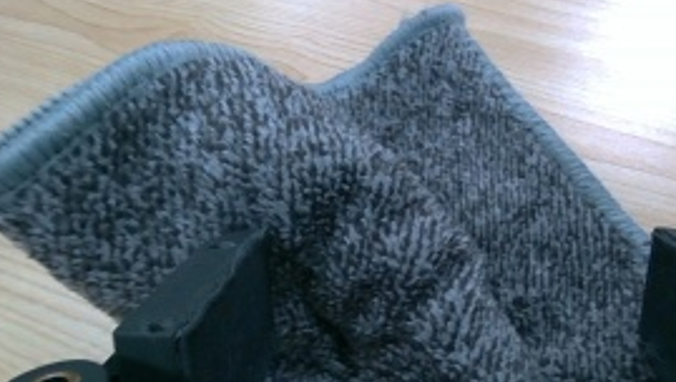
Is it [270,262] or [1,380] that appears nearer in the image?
[270,262]

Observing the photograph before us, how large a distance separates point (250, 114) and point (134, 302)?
38 mm

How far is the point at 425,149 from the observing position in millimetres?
145

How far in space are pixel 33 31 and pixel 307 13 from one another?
0.358 feet

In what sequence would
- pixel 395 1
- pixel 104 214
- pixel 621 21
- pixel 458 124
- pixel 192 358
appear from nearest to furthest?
1. pixel 192 358
2. pixel 104 214
3. pixel 458 124
4. pixel 621 21
5. pixel 395 1

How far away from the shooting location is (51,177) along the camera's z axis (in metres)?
0.091

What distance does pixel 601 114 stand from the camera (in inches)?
6.86

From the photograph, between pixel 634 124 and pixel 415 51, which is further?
pixel 634 124

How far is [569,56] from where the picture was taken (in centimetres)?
19.2

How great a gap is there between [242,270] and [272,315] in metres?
0.018

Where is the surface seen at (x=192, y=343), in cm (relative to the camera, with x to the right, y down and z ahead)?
(-1.7, 1.8, 6.7)

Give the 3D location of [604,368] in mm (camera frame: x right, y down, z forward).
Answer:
(52, 35, 99)

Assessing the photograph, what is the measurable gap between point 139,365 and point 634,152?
156mm

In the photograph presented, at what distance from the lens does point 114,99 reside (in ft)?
0.305

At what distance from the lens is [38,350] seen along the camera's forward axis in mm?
154

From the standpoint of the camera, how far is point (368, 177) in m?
0.100

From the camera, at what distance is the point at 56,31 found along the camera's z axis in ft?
0.779

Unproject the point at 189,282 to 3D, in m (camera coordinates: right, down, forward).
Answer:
(-0.020, 0.013, 0.077)

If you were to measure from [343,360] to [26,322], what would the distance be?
10.0cm

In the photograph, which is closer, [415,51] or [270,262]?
[270,262]

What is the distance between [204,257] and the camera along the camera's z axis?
0.085 meters

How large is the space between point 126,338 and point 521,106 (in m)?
0.116

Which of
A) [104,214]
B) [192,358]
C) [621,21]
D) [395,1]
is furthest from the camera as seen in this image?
[395,1]
